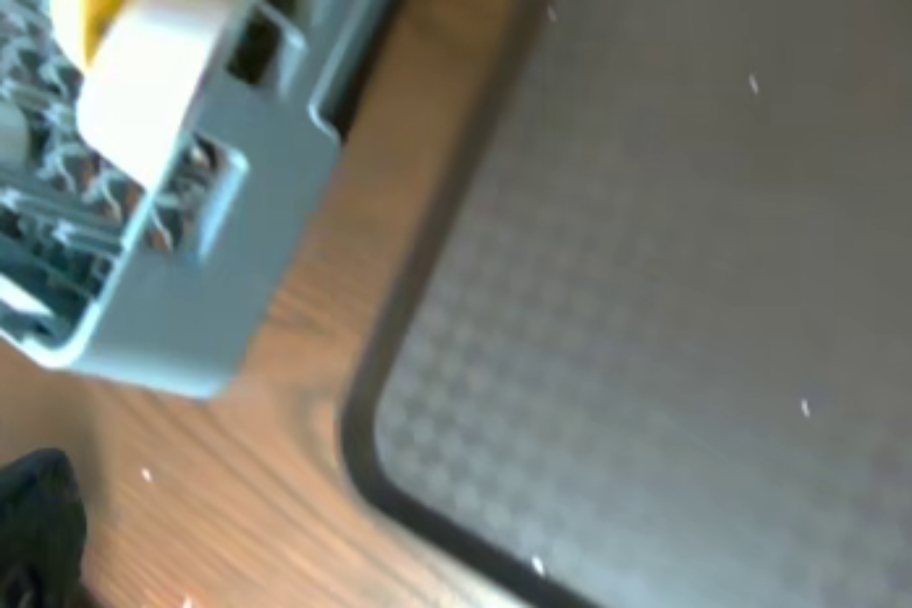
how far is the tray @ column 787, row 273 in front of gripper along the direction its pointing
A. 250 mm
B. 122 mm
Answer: A
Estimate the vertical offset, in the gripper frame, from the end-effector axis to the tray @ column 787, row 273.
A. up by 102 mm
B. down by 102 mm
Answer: B
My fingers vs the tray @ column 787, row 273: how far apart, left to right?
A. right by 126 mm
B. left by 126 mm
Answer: A
